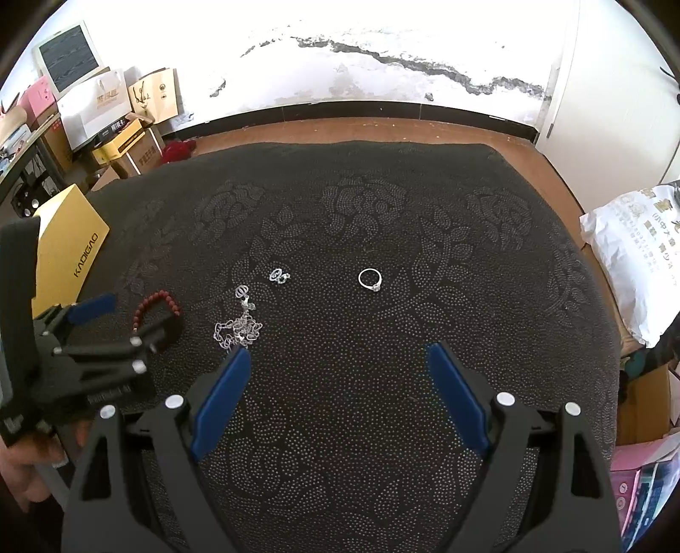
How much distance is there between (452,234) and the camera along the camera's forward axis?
240mm

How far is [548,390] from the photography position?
0.496 feet

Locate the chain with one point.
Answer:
[238,329]

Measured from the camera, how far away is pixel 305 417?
162 millimetres

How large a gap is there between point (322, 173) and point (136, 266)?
0.849 ft

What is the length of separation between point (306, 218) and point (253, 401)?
17.9cm

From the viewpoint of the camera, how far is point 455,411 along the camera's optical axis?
81 millimetres

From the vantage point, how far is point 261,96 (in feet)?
3.865

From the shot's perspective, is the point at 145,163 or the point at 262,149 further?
the point at 145,163

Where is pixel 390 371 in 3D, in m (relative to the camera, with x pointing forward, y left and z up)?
(0.177, -0.034, -0.066)

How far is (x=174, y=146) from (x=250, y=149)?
51.74 inches

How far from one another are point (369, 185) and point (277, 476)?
0.962ft

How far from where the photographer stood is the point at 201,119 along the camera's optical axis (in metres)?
1.254

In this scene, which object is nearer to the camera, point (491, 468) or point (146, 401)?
point (491, 468)

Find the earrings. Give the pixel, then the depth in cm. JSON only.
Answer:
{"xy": [279, 275], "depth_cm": 22.2}

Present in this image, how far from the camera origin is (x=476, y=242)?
23.3cm

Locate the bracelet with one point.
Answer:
(157,304)

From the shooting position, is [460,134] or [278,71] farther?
[460,134]

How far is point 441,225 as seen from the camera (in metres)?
0.247

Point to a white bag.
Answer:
(633, 251)

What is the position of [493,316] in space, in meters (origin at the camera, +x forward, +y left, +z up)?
(0.192, -0.127, -0.032)
